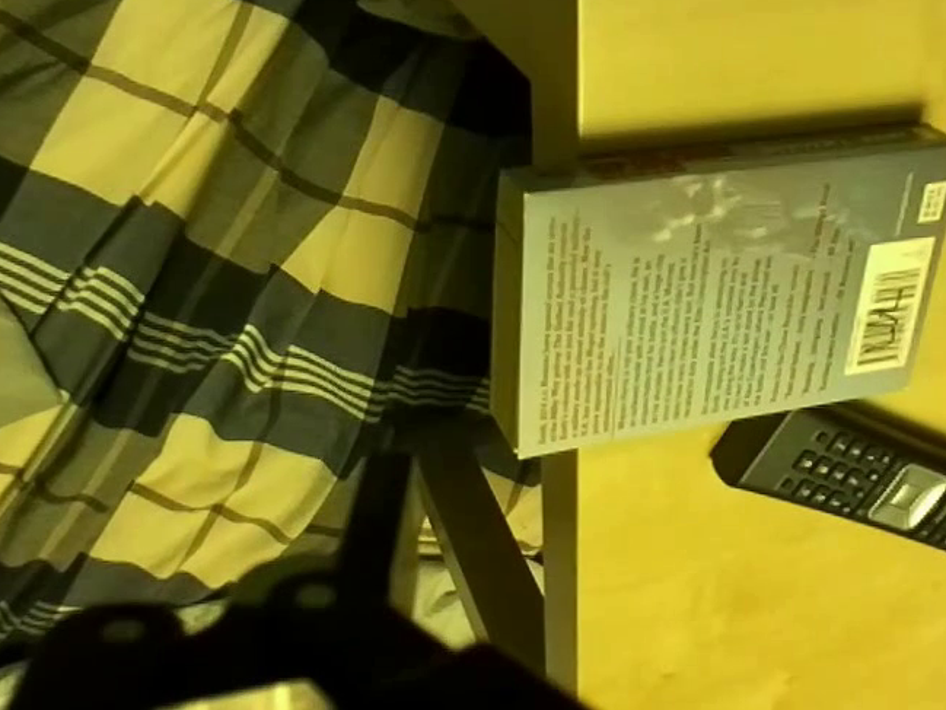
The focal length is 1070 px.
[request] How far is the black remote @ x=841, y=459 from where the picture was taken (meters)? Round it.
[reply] 0.47 m
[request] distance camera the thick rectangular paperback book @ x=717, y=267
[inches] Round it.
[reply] 15 in
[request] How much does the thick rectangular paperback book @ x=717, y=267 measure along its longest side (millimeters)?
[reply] 176 mm
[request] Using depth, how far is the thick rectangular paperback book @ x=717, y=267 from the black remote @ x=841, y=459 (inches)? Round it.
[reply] 5 in
